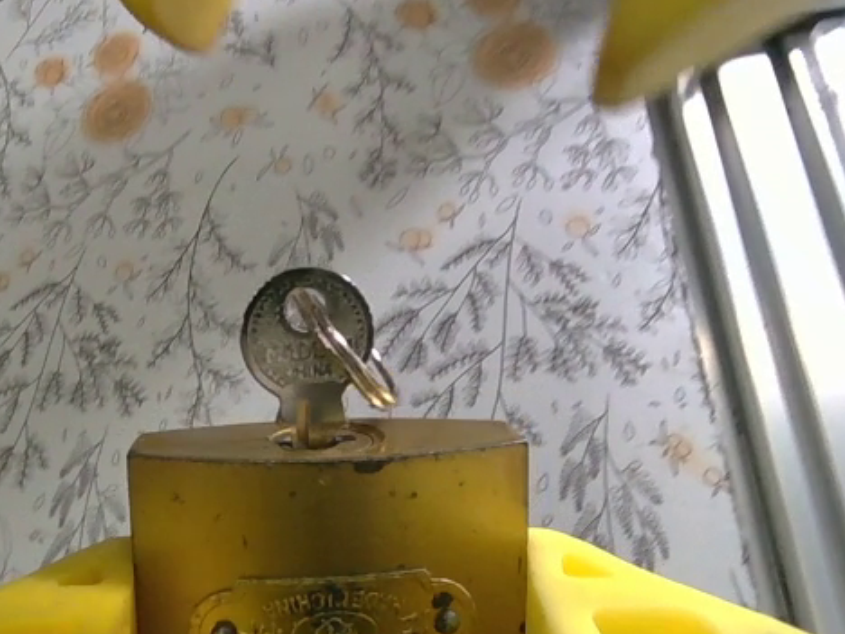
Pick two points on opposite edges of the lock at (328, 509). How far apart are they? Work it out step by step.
Actual size ~ 4.6 cm
Opposite edges: (130, 509), (526, 509)
Apparent size = 526 - 130 = 396 px
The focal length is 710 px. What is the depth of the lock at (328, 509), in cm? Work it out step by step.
Depth = focal length * actual size / apparent size = 710 * 4.6 / 396 = 8.2 cm
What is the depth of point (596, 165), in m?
0.301
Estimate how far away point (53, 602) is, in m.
0.073
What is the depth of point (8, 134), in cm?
37.8
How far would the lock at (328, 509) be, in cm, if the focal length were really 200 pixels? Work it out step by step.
Depth = focal length * actual size / apparent size = 200 * 4.6 / 396 = 2.3 cm
